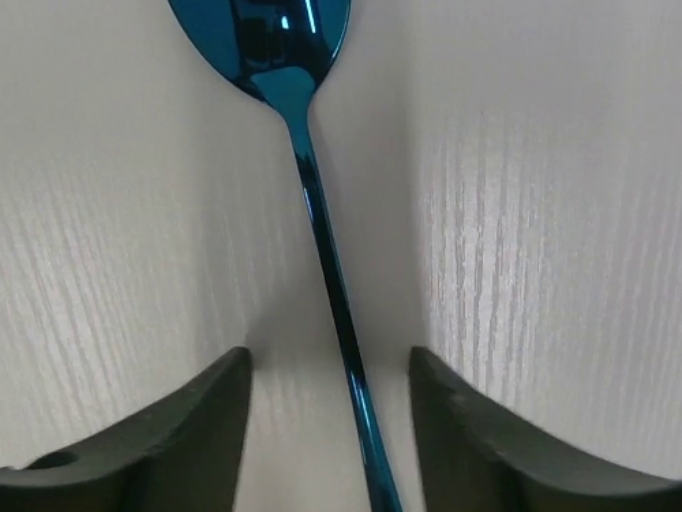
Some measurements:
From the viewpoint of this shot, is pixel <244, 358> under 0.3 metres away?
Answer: Yep.
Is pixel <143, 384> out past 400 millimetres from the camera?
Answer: Nope.
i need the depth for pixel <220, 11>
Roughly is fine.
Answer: Pixel <220, 11> sits about 12 centimetres away.
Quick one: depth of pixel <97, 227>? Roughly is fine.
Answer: Pixel <97, 227> sits about 14 centimetres away.
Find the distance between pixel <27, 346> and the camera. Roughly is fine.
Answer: Looks like 15 centimetres.
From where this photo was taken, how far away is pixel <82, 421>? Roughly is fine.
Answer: I'd say 16 centimetres.
